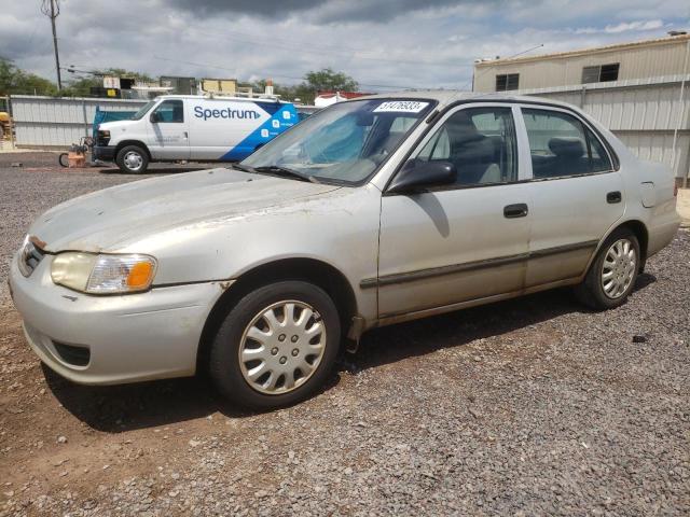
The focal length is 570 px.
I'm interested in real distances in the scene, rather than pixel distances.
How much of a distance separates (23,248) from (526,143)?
312 cm

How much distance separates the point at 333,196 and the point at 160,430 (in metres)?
1.46

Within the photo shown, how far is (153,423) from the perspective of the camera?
9.19ft

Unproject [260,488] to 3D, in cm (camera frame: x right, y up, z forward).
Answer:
(-35, -95, 233)

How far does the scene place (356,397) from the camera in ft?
10.1

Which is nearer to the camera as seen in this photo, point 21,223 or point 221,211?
point 221,211

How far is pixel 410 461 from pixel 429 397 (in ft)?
1.99

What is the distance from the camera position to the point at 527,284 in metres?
3.87

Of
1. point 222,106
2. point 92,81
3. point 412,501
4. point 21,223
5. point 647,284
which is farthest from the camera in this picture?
point 92,81

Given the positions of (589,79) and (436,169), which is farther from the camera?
(589,79)

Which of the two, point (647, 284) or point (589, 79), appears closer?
point (647, 284)

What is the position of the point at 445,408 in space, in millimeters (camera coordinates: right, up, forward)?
(532, -793, 2980)

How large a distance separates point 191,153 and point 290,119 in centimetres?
328

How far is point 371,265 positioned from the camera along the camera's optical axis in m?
3.07

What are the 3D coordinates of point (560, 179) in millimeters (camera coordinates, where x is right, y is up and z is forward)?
(1491, 549, 3918)

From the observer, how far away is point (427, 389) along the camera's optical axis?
3.19m

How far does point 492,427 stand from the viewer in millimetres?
2816

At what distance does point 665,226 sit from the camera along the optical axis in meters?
4.70

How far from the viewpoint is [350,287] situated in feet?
9.96

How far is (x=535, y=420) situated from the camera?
9.46 feet

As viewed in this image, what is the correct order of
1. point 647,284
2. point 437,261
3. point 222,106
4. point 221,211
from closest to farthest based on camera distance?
point 221,211 → point 437,261 → point 647,284 → point 222,106

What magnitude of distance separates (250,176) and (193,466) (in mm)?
1849

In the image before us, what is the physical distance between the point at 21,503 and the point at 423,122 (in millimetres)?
2736
